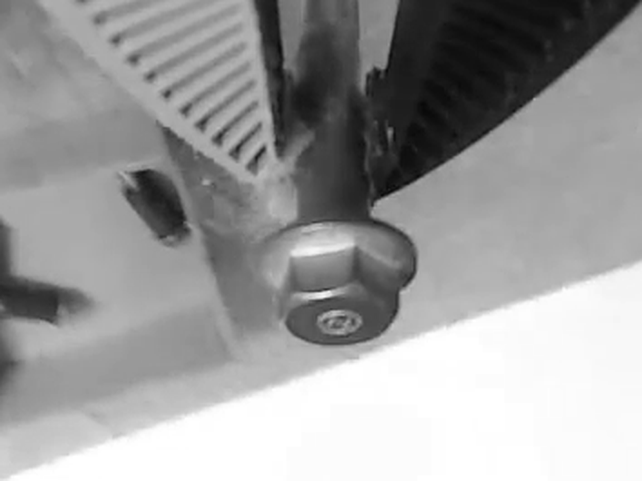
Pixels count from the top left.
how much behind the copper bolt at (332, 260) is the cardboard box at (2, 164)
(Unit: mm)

298

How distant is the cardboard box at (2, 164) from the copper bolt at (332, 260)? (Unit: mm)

338

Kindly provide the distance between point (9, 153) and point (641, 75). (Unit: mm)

362

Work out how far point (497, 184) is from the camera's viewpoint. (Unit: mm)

523

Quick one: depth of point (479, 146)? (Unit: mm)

500

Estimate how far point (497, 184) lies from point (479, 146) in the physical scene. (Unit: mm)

35

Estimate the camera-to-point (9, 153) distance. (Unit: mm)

409

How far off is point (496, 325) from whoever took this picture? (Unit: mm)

589

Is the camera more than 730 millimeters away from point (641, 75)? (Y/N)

N

